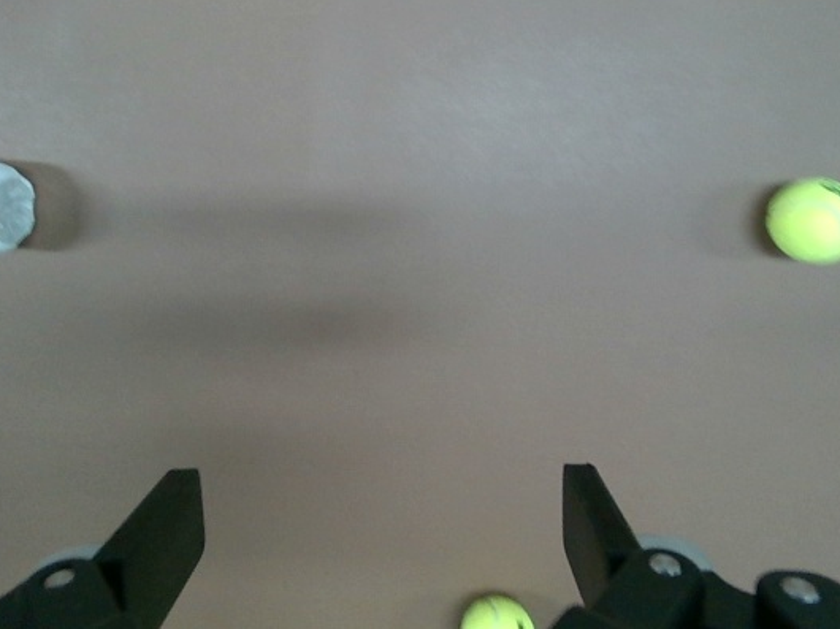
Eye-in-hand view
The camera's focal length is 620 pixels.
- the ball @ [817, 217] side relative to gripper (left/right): right
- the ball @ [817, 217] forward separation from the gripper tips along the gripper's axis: 31.0 cm
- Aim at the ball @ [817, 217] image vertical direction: up
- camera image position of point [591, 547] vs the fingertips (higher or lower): lower
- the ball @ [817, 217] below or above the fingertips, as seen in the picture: above
